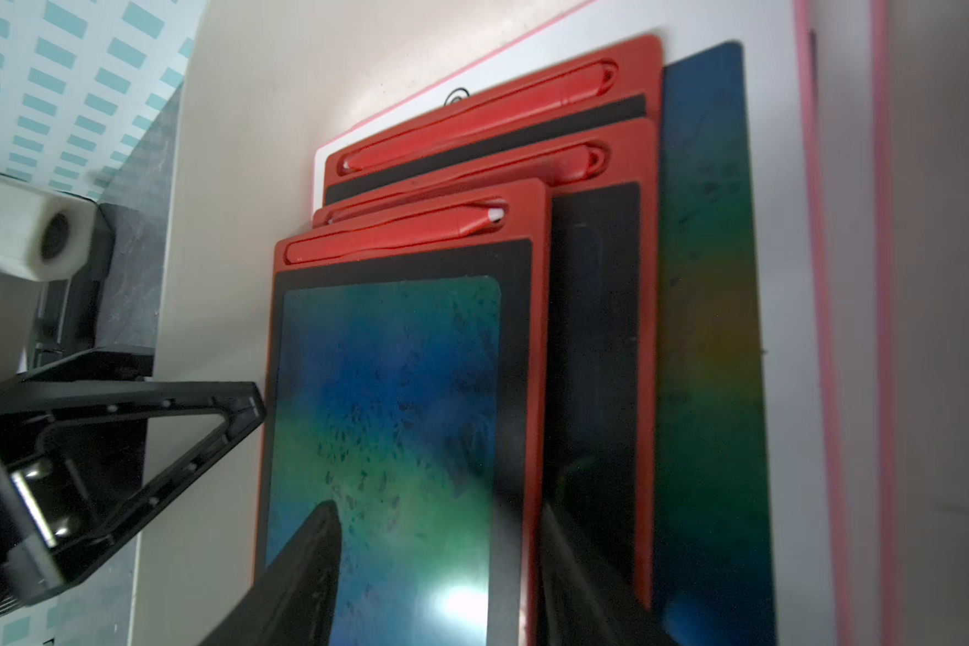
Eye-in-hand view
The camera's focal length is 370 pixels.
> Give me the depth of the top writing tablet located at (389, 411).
I'd say 0.13 m.
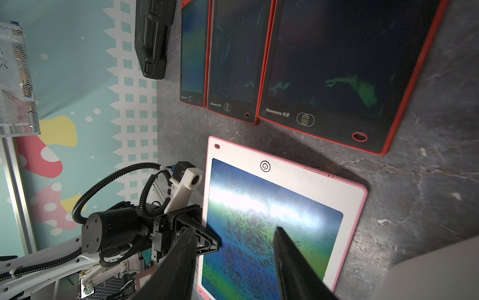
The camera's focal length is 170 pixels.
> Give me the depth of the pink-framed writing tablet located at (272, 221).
I'd say 0.20 m.
